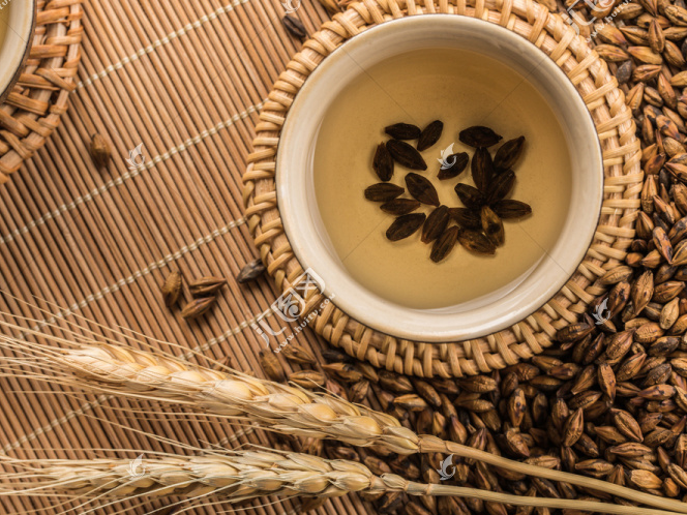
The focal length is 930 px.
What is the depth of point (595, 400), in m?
0.234
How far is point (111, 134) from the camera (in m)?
0.242
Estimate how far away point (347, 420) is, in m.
0.215
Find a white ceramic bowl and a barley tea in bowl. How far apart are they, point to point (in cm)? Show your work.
White ceramic bowl: pixel (307, 204), depth ≈ 22.5 cm
Barley tea in bowl: pixel (442, 177), depth ≈ 23.7 cm
Gap in the image plane ≈ 3.5 cm
Depth gap = 23.7 - 22.5 = 1.2 cm
Straight-line distance = √(gap in the image plane² + depth gap²) = √(3.5² + 1.2²) = 3.7 cm
